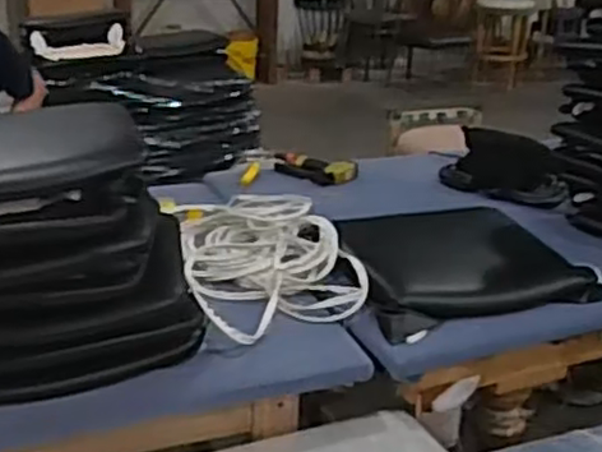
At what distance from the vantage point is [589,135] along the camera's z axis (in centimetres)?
198.7

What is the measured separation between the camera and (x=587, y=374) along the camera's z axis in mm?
2669

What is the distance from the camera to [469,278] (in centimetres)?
170.6

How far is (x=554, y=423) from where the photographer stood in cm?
273.6

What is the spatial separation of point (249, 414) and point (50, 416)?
1.075 feet

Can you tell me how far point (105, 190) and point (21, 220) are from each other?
0.13 meters

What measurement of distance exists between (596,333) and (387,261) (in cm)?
42.8

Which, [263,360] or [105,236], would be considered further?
[263,360]

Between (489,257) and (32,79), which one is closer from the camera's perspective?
(489,257)

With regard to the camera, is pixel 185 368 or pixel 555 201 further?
pixel 555 201

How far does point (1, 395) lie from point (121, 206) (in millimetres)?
345

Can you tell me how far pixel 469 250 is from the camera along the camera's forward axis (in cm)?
182.6

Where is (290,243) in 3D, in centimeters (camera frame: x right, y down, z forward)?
(-2.3, 3.6, 179.2)

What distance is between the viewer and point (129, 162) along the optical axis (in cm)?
126.5

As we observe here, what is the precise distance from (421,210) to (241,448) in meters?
0.85

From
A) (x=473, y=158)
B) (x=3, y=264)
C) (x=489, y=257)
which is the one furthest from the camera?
(x=473, y=158)

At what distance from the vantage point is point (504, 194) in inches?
88.75

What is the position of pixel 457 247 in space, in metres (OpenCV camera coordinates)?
(0.338, 0.046, 1.848)

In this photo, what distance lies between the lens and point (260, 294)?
1639mm

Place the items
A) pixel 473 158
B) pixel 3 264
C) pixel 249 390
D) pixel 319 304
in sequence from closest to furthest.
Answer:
1. pixel 3 264
2. pixel 249 390
3. pixel 319 304
4. pixel 473 158

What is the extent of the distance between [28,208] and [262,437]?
56.7cm

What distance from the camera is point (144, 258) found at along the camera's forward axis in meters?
1.34

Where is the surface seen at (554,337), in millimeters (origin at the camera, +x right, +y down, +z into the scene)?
(479, 211, 1620)
